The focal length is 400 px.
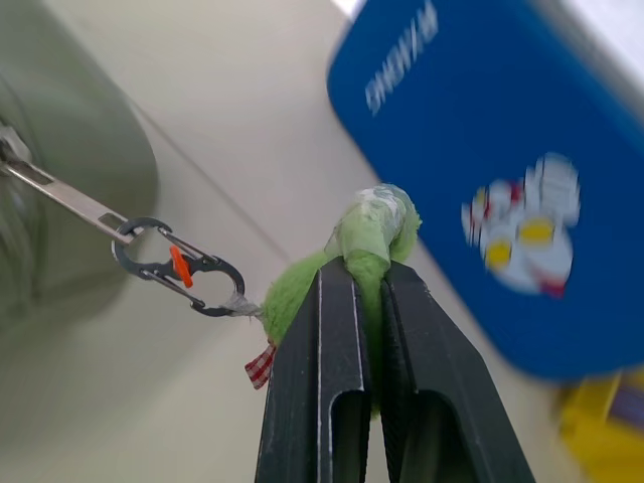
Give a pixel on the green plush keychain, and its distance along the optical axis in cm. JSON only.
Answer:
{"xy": [372, 236], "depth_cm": 8.8}

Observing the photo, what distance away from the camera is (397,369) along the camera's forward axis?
6.3cm

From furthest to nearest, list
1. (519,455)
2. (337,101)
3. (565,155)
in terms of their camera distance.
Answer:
(337,101)
(565,155)
(519,455)

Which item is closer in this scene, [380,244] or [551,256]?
[380,244]

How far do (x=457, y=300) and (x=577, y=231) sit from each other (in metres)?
0.12

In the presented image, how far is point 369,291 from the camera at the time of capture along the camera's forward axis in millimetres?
78

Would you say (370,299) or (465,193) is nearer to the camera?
(370,299)

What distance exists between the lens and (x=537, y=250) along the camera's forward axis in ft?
0.92

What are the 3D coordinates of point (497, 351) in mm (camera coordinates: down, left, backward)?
(95, -155, -339)

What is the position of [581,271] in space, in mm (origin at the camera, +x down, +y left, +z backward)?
(20, -178, -266)

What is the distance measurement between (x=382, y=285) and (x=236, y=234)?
7.93 inches

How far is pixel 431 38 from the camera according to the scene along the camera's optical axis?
284 mm

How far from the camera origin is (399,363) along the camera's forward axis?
0.205 feet

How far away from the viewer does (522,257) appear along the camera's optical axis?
0.29m

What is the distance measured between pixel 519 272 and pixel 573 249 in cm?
4.2

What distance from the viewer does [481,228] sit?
30.5 cm

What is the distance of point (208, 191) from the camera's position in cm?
27.6

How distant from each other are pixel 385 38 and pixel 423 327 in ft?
0.99
